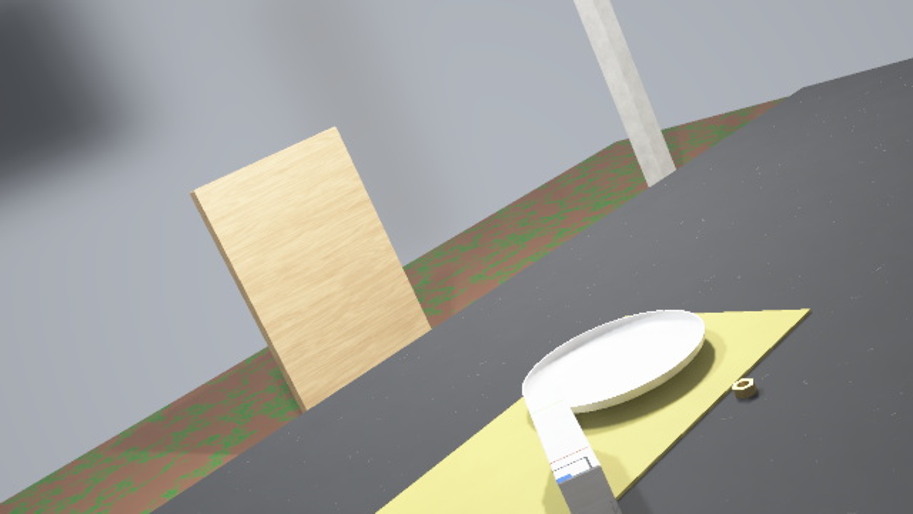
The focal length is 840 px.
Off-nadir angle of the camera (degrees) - 79°
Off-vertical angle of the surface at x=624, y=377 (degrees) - 90°
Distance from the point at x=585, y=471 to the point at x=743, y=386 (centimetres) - 20.8 centimeters
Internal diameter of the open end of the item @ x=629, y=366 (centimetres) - 18.0 centimeters
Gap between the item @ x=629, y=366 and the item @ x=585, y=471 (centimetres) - 3.5 centimeters
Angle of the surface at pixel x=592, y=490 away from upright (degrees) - 0°
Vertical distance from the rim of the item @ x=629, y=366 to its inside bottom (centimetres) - 1.6 centimeters
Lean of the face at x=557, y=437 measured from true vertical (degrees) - 90°
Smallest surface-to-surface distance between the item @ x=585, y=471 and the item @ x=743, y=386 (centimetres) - 12.5 centimeters
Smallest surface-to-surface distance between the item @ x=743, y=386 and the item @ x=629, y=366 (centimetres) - 5.5 centimeters
